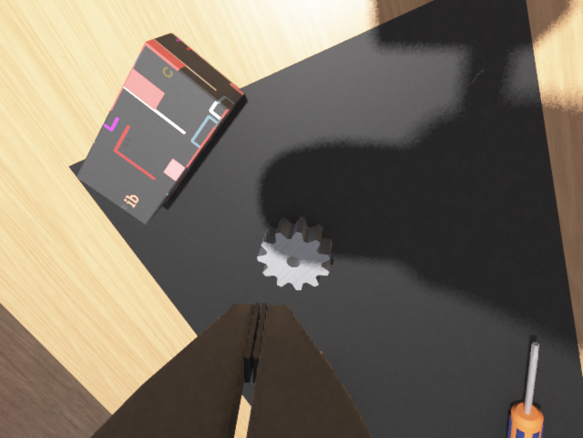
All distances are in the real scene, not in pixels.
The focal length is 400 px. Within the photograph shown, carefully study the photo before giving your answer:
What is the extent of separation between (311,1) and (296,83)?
0.119 feet

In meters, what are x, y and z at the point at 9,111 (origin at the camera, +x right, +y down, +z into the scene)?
(-0.165, -0.063, 0.233)

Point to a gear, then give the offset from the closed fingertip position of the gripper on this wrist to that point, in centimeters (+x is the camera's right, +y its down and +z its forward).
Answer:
[299,246], offset (1.4, -1.4, 10.3)

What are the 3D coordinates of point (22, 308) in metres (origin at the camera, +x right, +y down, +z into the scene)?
(-0.224, 0.075, 0.332)

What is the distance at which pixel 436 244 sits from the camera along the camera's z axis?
0.233 m

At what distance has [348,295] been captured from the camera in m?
0.265

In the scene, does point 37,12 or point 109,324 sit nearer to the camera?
point 37,12

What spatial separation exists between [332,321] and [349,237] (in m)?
0.073

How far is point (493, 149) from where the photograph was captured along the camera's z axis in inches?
7.82

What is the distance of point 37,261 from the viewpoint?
29.8 centimetres

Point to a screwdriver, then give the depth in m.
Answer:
[526,412], 0.280 m

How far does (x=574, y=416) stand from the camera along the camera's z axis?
293 millimetres

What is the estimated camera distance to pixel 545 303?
24.3cm

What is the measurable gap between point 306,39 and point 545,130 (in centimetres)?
12.1

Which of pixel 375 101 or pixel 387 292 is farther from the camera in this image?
pixel 387 292

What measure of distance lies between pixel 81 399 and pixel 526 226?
2.149 metres

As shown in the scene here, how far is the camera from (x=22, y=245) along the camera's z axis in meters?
0.292

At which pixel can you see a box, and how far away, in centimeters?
(158, 127), 19.1 centimeters

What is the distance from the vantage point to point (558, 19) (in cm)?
16.6

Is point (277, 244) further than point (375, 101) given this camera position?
Yes
